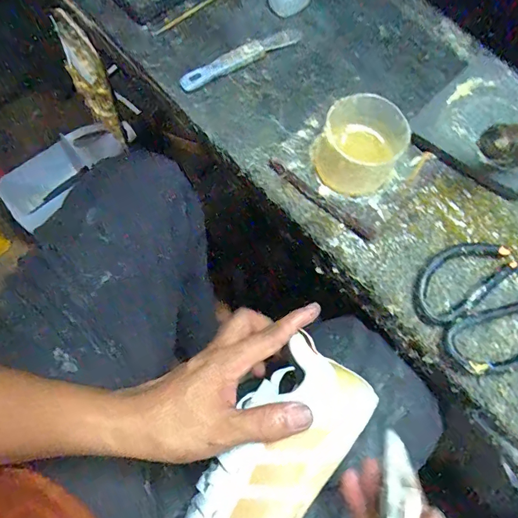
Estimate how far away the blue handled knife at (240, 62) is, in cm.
40.6
